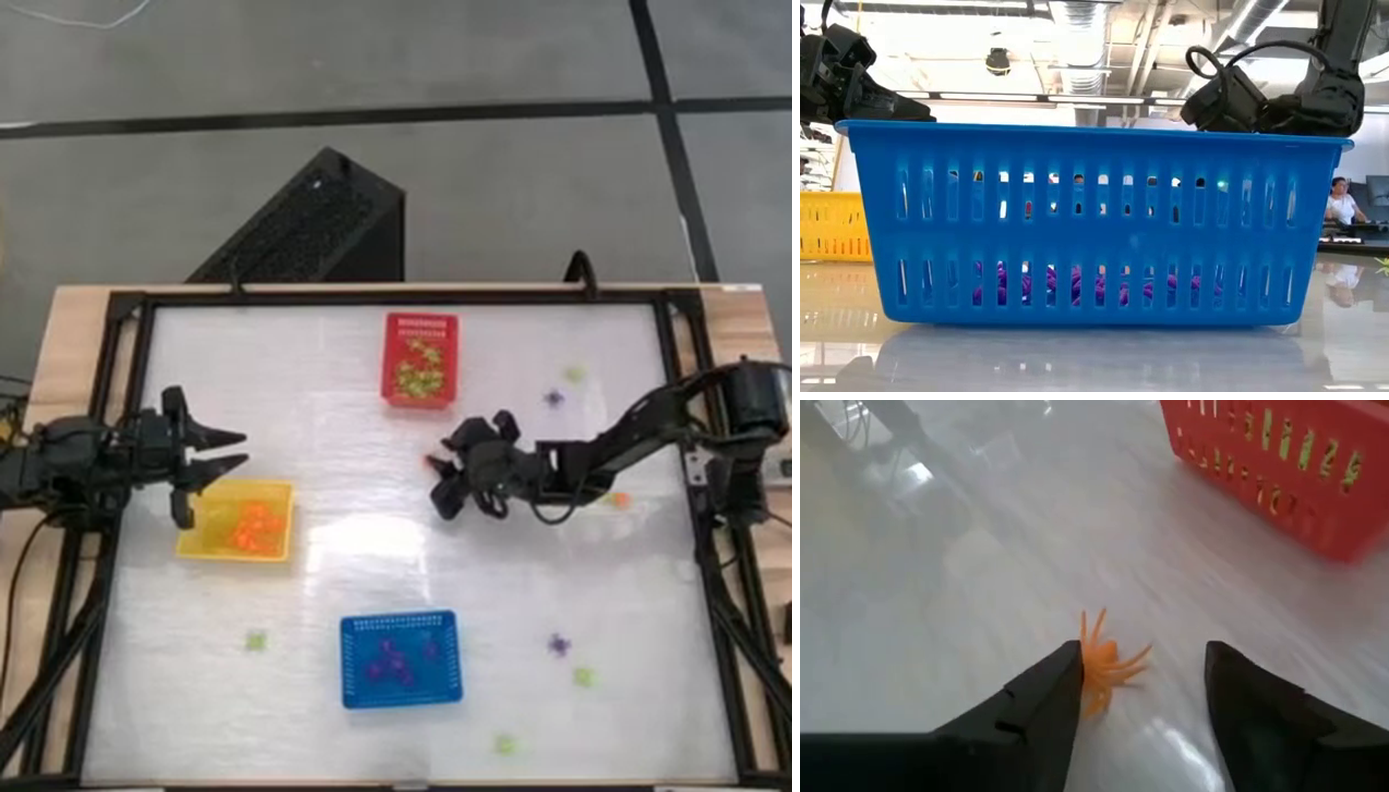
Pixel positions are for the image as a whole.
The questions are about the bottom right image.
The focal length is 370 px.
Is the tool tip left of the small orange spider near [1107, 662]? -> no
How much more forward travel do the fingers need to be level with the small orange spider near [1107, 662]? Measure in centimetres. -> around 0.5 cm
